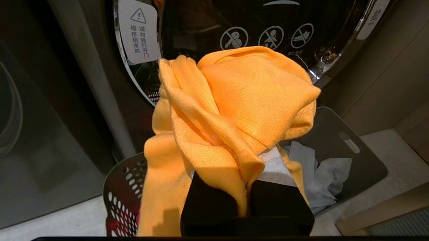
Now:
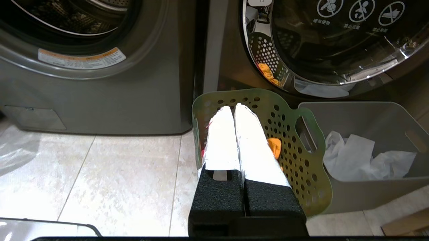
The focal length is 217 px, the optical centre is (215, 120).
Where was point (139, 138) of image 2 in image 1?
[61, 211]
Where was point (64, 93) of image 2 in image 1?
out of view
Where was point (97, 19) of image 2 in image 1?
out of view
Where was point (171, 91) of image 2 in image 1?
[78, 160]
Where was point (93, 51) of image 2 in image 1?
out of view
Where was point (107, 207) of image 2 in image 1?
out of view
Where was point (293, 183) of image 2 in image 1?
hidden
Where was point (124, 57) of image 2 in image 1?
out of view
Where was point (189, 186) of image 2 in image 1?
out of view
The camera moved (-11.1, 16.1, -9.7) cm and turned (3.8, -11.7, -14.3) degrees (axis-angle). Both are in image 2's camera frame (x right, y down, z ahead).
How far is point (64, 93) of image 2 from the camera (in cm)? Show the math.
Match in image 1: out of view, so can't triangulate
Estimated depth ≈ 68.0 cm
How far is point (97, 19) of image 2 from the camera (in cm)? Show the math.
Match in image 1: out of view, so can't triangulate
Estimated depth ≈ 92.7 cm
